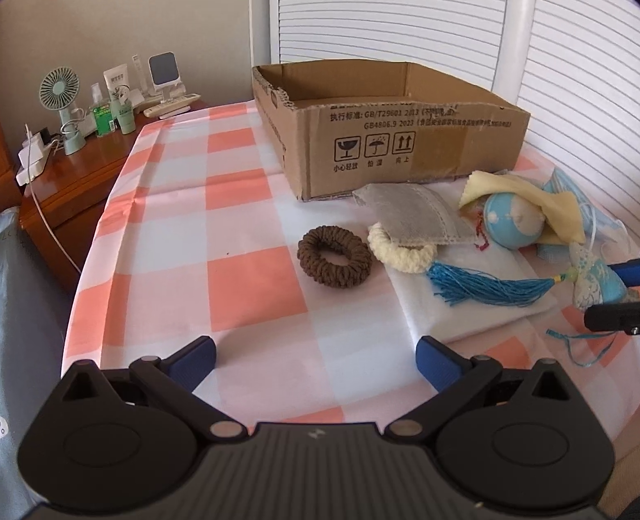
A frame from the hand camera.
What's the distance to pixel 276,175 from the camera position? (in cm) 26.5 centimeters
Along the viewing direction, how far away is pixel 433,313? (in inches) 6.2 inches
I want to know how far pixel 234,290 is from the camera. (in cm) 17.7 centimeters
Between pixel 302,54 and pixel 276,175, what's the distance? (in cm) 74.6 centimeters
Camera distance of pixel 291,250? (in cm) 20.2 centimeters
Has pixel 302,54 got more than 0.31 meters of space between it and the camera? yes
